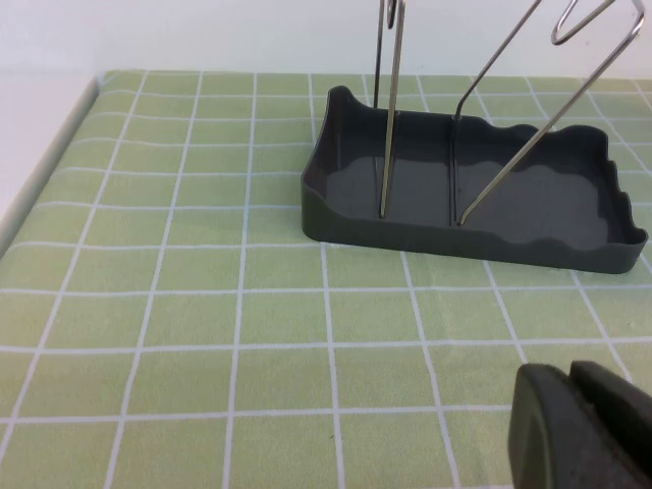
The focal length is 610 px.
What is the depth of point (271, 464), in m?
0.273
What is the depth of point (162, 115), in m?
0.522
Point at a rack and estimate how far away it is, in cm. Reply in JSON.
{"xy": [479, 220], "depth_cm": 41.3}
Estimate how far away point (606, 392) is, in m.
0.097
